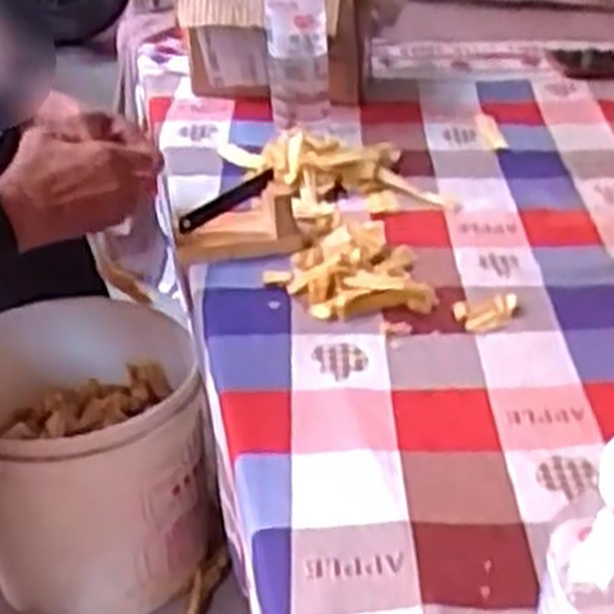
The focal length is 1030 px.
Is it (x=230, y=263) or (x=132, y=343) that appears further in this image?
(x=132, y=343)

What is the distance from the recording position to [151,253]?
157.3cm

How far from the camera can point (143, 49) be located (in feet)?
4.600

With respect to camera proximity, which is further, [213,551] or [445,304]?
[213,551]

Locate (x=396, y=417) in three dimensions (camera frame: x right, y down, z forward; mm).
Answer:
(64, 80, 738)

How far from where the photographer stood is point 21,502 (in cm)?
99.2

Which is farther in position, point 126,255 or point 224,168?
point 126,255

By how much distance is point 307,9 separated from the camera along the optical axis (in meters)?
1.094

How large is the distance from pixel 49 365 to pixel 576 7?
869 millimetres

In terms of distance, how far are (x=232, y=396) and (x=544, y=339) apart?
250mm

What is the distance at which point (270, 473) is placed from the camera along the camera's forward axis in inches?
27.07

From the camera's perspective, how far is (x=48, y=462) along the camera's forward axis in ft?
3.116

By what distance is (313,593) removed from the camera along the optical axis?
23.48 inches

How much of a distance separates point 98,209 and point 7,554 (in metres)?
0.370

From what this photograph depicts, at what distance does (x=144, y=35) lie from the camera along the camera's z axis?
1.448 m

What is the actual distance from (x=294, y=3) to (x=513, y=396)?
52.5cm

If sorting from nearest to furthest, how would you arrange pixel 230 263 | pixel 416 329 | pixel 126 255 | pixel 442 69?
pixel 416 329
pixel 230 263
pixel 442 69
pixel 126 255

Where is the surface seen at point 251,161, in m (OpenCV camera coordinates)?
(-0.055, -0.149, 1.130)

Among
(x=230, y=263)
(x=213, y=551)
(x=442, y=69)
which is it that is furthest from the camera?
(x=442, y=69)

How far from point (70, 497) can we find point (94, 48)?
1737mm

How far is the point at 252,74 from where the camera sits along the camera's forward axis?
1.188 m

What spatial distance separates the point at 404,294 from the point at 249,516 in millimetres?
278

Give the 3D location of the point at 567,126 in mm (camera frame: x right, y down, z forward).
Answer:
(290, -200, 1150)
